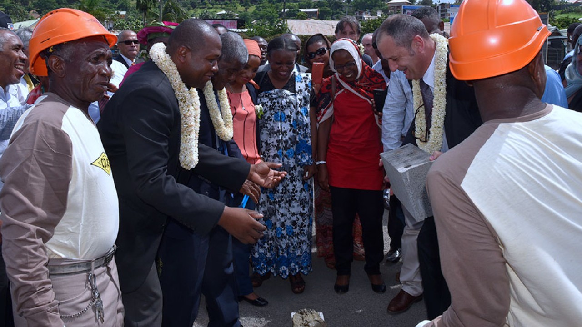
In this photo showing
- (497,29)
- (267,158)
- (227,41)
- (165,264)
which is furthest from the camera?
(267,158)

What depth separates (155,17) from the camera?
45.6 metres

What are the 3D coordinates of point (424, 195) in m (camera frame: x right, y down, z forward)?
(0.84, 0.20, 2.96)

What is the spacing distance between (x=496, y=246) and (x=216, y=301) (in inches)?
92.9

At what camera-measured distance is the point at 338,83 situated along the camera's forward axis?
4.32 metres

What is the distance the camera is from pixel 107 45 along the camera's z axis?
213cm

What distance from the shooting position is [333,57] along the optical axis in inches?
167

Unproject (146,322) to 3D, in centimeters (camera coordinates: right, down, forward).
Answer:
(-77, 84, 250)

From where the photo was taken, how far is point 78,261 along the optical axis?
1854 mm

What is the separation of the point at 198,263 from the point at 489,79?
2.14 metres

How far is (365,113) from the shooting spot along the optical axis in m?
4.23

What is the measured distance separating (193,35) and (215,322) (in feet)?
6.44

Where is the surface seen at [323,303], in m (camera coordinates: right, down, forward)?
(0.29, 1.23, 4.14)

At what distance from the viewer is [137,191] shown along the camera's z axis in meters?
2.28

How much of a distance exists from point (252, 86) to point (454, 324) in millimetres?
3190

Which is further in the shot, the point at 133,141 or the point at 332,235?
the point at 332,235

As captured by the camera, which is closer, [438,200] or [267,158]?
[438,200]

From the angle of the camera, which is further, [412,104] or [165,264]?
[412,104]

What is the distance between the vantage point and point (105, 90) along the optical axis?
208 centimetres

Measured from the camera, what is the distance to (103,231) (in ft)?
6.32

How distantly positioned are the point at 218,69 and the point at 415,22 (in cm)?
145

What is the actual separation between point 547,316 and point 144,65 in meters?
2.27

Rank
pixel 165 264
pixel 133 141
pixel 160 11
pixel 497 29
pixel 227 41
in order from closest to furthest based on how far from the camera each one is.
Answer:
pixel 497 29
pixel 133 141
pixel 165 264
pixel 227 41
pixel 160 11
